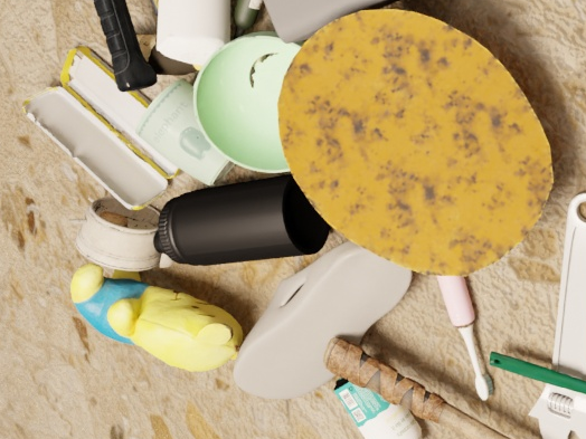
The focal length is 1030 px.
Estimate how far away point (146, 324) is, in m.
1.135
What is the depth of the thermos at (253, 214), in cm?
112.2
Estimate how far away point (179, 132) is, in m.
1.088
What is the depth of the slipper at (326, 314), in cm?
108.9
